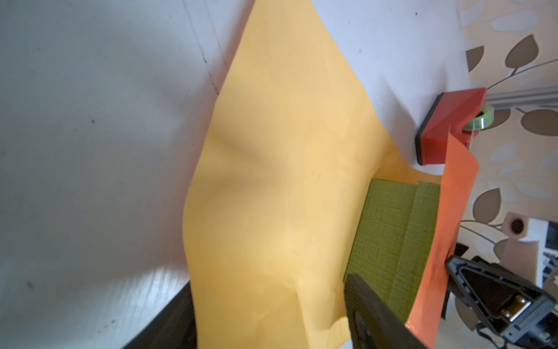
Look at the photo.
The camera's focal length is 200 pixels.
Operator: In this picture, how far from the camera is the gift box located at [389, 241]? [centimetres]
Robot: Approximately 21.1 cm.
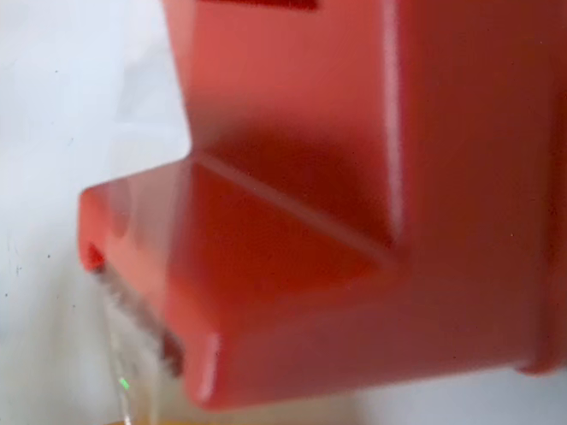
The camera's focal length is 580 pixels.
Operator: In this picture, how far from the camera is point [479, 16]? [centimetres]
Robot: Approximately 6.5 cm.
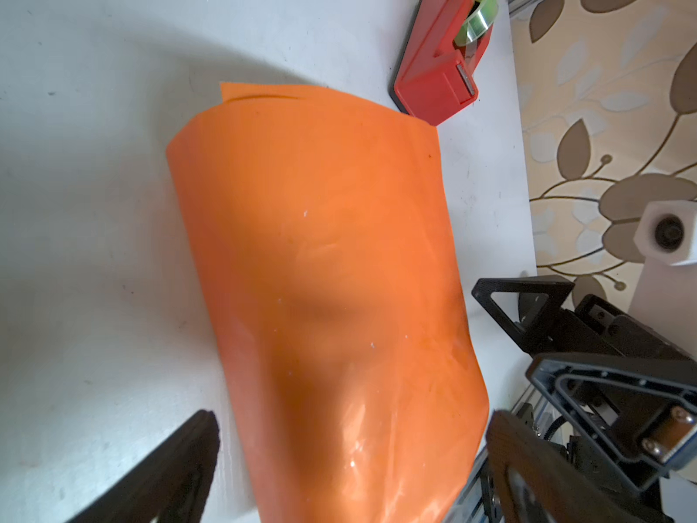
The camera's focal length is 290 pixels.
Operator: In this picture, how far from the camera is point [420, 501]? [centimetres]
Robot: Approximately 13.8 cm.
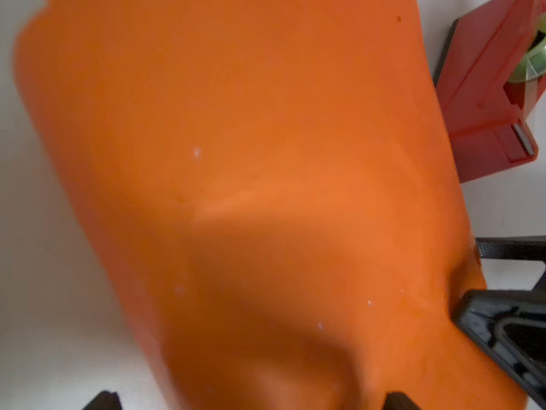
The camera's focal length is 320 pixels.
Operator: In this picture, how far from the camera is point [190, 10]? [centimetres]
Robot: Approximately 8.4 cm.
